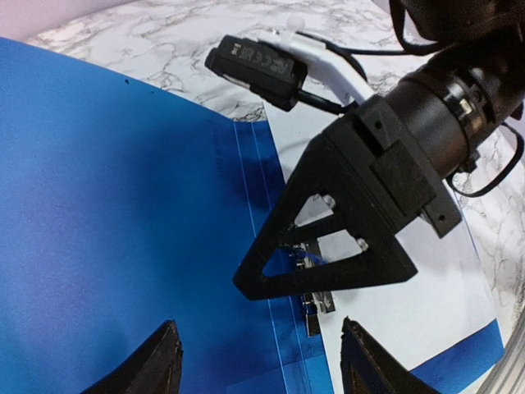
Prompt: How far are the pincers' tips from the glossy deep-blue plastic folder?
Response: roughly 17.2 cm

